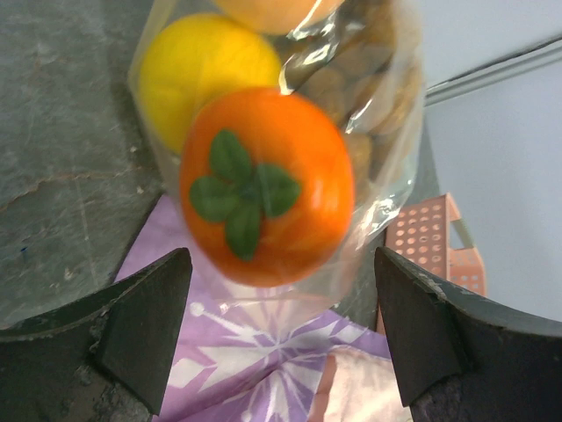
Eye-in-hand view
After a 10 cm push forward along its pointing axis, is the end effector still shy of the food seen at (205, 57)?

No

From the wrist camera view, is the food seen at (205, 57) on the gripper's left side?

Yes

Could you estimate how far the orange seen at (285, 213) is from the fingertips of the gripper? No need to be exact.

3 cm in a straight line.

